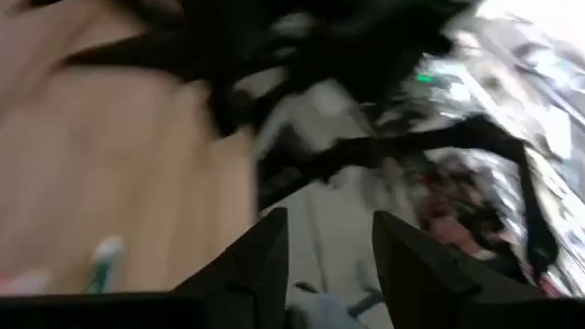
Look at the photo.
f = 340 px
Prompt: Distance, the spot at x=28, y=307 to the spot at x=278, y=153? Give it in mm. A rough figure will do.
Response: 745

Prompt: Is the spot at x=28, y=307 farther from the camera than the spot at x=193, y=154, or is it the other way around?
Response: spot at x=193, y=154

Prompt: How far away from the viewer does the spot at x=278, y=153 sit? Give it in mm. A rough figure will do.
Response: 779

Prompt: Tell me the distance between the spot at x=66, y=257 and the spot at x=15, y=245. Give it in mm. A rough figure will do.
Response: 35

